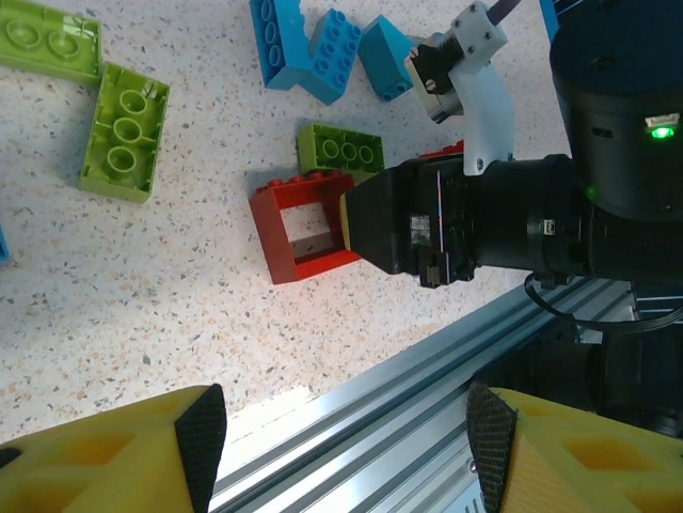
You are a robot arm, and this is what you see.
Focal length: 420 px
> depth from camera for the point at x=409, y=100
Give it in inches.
Maybe 14.8 in.
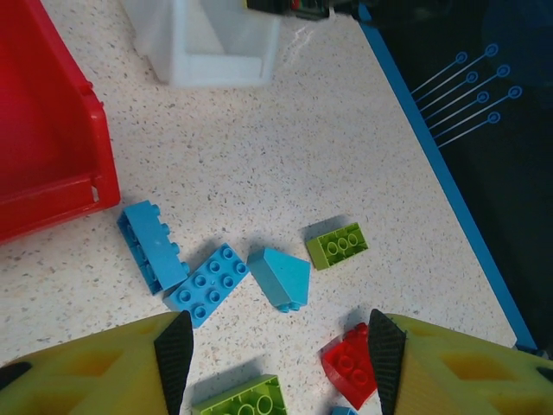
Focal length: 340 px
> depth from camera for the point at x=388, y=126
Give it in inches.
Maybe 20.2 in.
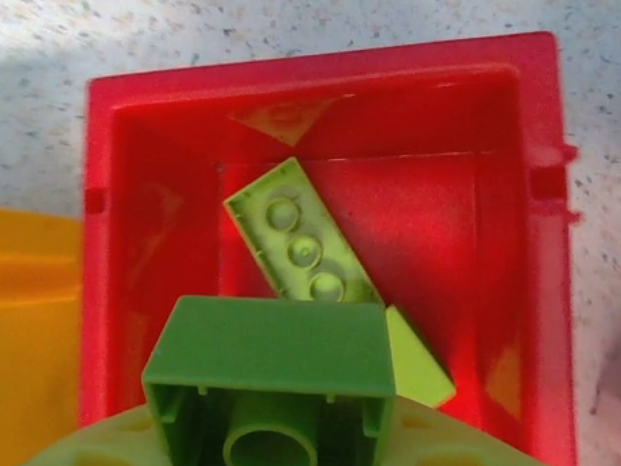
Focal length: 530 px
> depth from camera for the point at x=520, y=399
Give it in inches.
Maybe 4.8 in.
